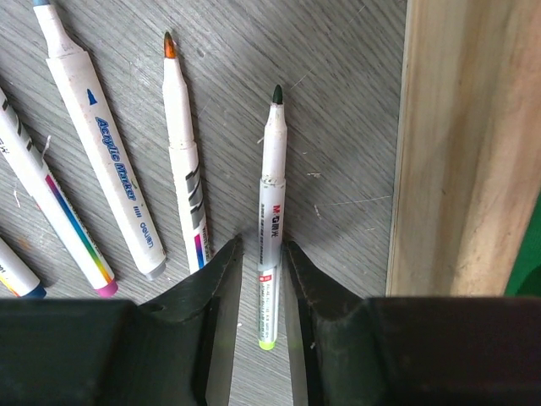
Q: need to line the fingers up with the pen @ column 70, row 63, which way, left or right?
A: Left.
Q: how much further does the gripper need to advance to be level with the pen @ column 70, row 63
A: 1.6 cm.
